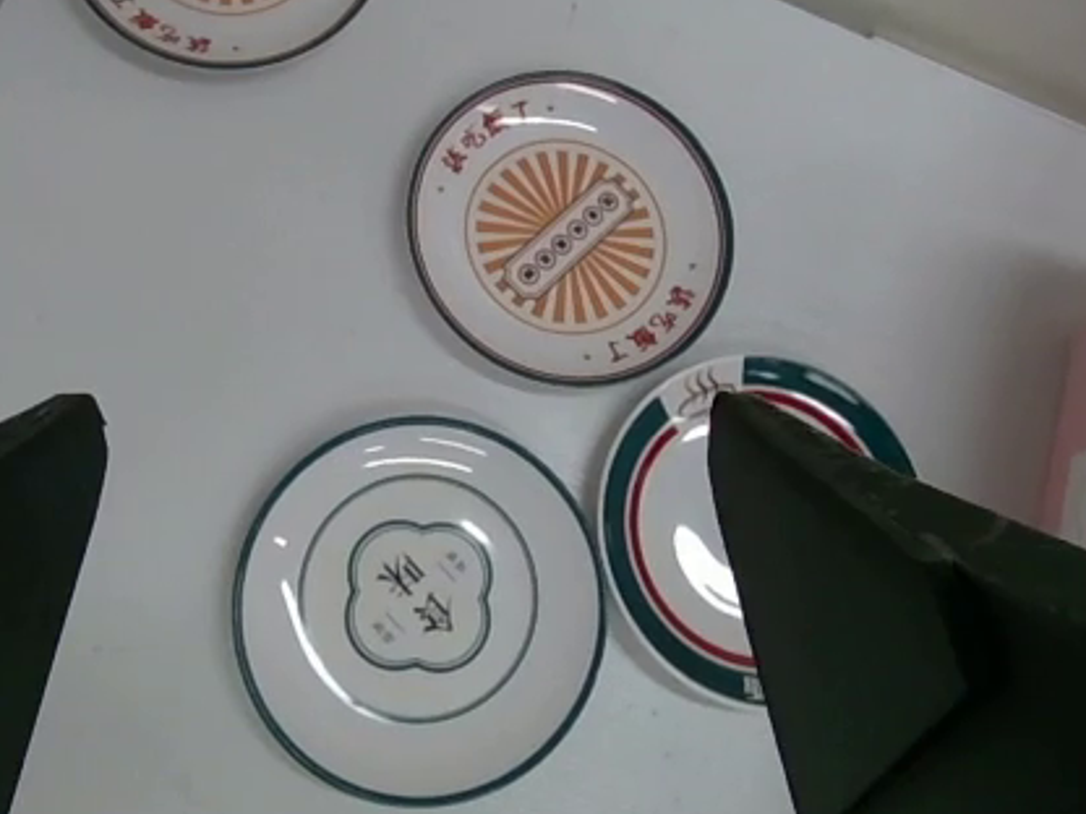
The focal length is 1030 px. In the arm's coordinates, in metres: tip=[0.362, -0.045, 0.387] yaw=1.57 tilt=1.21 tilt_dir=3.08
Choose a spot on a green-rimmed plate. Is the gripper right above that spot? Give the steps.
Green-rimmed plate: at (659, 530)
Spot straight below the gripper: (315, 567)
Error right in the image ≈ 0.173 m
Error up in the image ≈ 0.018 m
Image right, in the arm's axes = (cos(yaw), sin(yaw)) = (cos(1.57), sin(1.57)) = (0.001, 1.000)
Image up, in the arm's axes = (-sin(yaw), cos(yaw)) = (-1.000, 0.001)
Move = error right * image right + error up * image up = 0.173 * (0.001, 1.000) + 0.018 * (-1.000, 0.001) = (-0.018, 0.173) m
New position = tip + move = (0.362, -0.045) + (-0.018, 0.173) = (0.344, 0.128) m
Length of the move = sqrt((-0.018)^2 + 0.173^2) = 0.174 m
Lined up (within 0.02 m)? 0.174 >= 0.02, so no
